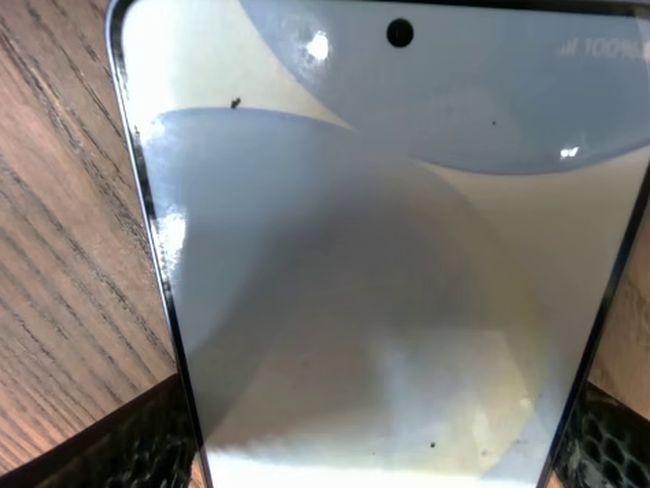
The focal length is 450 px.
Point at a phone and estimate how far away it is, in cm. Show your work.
Position in the image: (384, 269)
Edges: (152, 241), (632, 241)
Size in the image = 632 - 152 = 480 px
Actual size ≈ 7.6 cm
Depth = focal length * actual size / size in the image = 450 * 7.6 / 480 = 7.1 cm
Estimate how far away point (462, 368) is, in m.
0.081
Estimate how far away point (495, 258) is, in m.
0.071
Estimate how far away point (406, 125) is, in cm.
6.3
